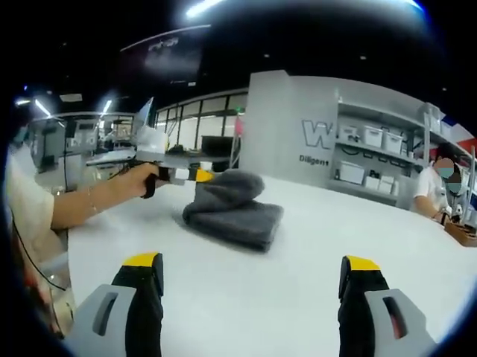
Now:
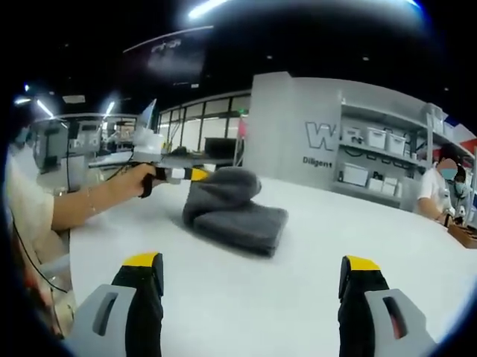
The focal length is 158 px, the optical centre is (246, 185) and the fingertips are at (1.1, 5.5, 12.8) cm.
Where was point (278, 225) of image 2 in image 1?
[272, 221]
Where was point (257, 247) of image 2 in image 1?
[252, 242]
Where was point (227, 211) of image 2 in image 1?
[228, 210]
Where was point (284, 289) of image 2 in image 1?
[279, 284]
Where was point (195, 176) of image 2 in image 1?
[200, 177]
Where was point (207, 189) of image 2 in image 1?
[212, 190]
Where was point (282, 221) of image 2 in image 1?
[277, 216]
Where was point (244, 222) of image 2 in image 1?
[242, 219]
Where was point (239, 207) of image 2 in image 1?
[239, 206]
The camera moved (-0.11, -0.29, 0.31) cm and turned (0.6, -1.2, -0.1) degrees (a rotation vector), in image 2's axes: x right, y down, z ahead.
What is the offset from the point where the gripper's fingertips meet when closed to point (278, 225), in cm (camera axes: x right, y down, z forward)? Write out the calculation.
In image 1: (272, 221)
Lens distortion: small
Corrected for the turn = (272, 221) rotated by (-0.6, 1.2, 0.1) degrees = (275, 223)
Parallax in x = 275 - 278 = -3 px, too small to triangulate
Depth by eye ≈ 29.4 cm
Right of the camera ≈ 6.0 cm
Down from the camera ≈ 7.7 cm
Offset = (right, down, depth) - fingertips = (6.0, 7.7, 29.4) - (1.1, 5.5, 12.8) = (4.9, 2.2, 16.6) cm
If I closed now, would that point be between the fingertips? no
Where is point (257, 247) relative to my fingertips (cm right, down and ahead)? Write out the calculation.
In image 1: (252, 242)
Lens distortion: small
Corrected for the turn = (252, 242) rotated by (-0.6, 1.2, 0.1) degrees = (255, 244)
Parallax in y = 244 - 247 = -3 px, too small to triangulate
Depth by eye ≈ 27.0 cm
Right of the camera ≈ 1.9 cm
Down from the camera ≈ 11.1 cm
Offset = (right, down, depth) - fingertips = (1.9, 11.1, 27.0) - (1.1, 5.5, 12.8) = (0.8, 5.6, 14.2) cm
If I closed now, would that point be between the fingertips? no
